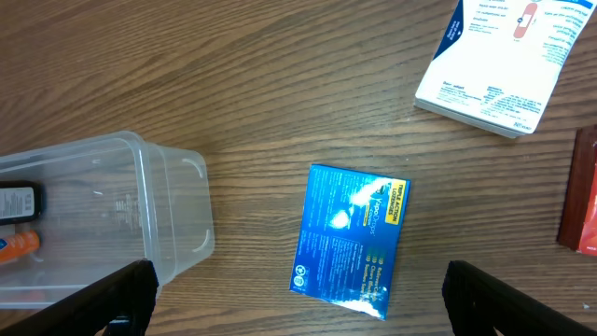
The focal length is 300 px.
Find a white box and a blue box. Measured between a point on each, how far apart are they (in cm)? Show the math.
White box: pixel (488, 84), depth ~ 20.6 cm
Blue box: pixel (355, 201), depth ~ 24.3 cm
Offset in the image plane ~ 11.9 cm
Depth offset = 24.3 - 20.6 = 3.7 cm
Total distance = sqrt(offset in the image plane**2 + depth offset**2) = sqrt(11.9**2 + 3.7**2) = 12.5 cm
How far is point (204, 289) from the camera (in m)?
0.319
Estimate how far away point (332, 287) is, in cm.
24.9
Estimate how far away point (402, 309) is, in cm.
25.8
